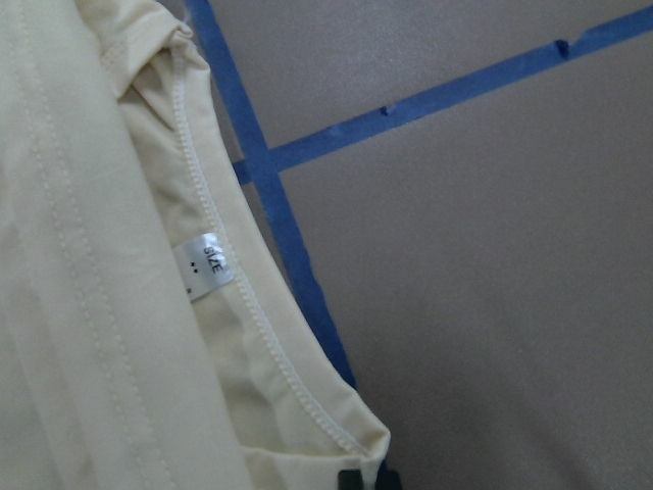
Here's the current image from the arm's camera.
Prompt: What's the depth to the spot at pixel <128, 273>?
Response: About 15.6 cm.

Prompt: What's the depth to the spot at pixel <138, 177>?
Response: About 17.0 cm.

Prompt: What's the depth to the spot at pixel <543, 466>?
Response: About 15.2 cm.

